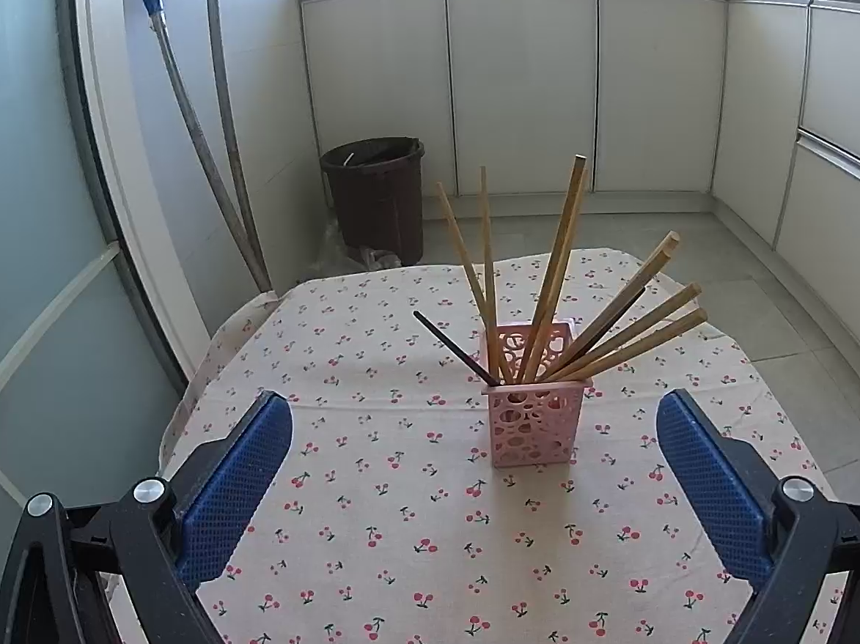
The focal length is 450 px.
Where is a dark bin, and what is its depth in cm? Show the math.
Pixel: (377, 200)
Endpoints: (332, 200), (421, 201)
Apparent size = sqrt((421 - 332)^2 + (201 - 200)^2) = 89 px
Actual size: about 21.8 cm
Distance = focal length * actual size / apparent size = 450 * 21.8 / 89 = 110.2 cm
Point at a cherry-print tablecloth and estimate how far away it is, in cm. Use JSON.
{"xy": [402, 525], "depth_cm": 30.7}
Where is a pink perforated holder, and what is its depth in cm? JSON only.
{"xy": [536, 412], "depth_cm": 31.4}
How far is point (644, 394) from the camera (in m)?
0.411
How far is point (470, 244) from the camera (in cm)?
125.0
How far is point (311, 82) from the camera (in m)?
1.132
